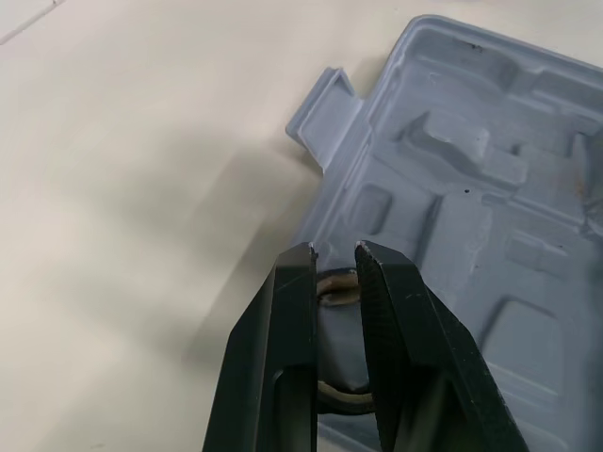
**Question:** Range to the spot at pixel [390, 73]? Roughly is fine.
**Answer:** around 18 centimetres

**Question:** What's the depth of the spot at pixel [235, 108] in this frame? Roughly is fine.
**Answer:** around 18 centimetres

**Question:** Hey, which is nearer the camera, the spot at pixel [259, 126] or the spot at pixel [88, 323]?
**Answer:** the spot at pixel [88, 323]

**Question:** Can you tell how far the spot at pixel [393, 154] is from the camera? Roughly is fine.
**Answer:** around 16 centimetres

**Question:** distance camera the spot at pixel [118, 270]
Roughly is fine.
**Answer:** around 14 centimetres

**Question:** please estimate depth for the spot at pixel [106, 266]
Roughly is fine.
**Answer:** around 14 centimetres

